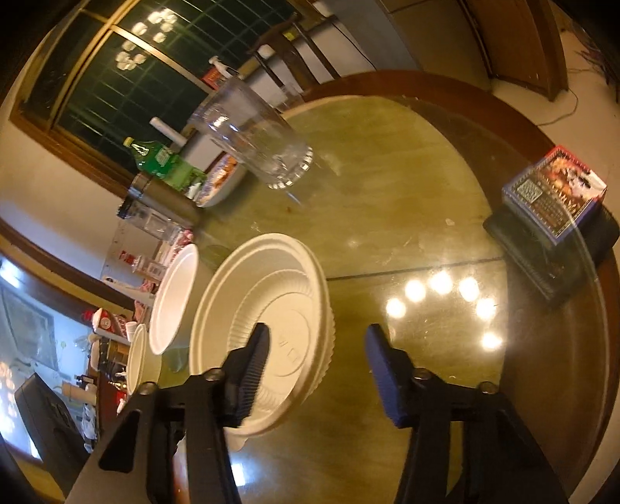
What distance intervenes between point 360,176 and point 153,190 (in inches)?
17.10

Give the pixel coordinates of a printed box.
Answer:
(554,190)

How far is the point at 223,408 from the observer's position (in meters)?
0.065

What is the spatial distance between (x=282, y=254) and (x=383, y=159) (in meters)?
0.170

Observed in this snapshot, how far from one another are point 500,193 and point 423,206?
7.4cm

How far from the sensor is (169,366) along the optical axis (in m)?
0.326

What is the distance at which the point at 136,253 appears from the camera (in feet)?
5.087

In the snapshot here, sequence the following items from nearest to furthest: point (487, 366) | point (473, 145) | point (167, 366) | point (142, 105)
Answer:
point (487, 366) → point (473, 145) → point (167, 366) → point (142, 105)

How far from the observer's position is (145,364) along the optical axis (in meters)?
0.303

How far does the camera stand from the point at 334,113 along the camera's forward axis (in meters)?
0.366

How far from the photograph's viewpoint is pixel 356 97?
354 millimetres

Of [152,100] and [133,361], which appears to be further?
[152,100]

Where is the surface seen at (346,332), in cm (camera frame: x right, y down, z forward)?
(2.5, 5.4, 19.2)

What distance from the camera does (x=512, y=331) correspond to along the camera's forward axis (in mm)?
113

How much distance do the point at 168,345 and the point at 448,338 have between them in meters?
0.268

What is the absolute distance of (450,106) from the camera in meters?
0.218

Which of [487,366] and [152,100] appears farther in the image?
[152,100]

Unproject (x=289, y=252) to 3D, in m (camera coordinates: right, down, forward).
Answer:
(-0.019, -0.010, 0.162)
